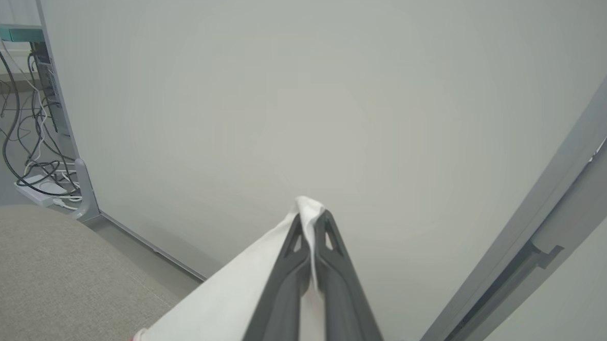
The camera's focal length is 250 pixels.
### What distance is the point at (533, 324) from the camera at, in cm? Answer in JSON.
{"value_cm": 28.7}

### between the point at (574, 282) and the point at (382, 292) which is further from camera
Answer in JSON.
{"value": "point at (382, 292)"}

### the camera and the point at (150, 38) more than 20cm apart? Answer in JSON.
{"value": true}

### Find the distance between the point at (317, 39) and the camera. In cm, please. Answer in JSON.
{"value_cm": 30.4}

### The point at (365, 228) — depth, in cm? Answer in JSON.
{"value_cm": 35.3}

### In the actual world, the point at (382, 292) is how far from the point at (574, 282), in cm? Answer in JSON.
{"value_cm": 22.2}

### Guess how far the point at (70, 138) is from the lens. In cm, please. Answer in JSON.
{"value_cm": 66.7}

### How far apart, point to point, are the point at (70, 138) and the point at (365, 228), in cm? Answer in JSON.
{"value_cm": 78.8}

